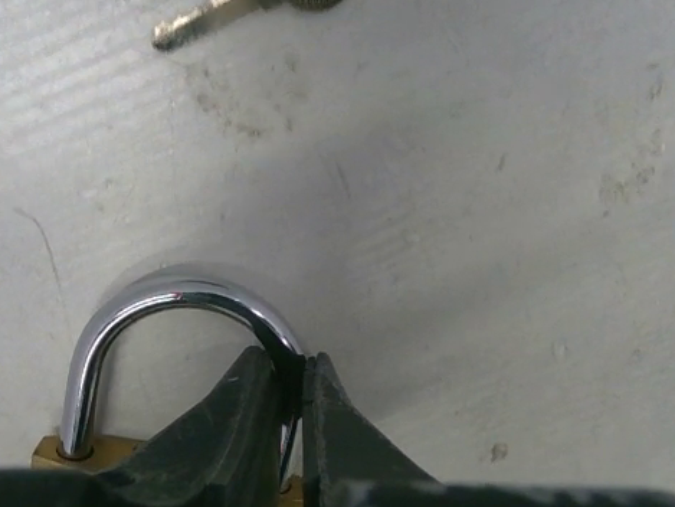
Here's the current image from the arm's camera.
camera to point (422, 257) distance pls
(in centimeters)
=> 14.8
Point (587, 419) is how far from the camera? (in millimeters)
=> 167
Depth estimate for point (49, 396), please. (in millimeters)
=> 148
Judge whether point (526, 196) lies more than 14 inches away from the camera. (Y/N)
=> N
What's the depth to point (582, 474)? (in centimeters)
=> 17.2
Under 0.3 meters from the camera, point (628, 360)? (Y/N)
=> Y
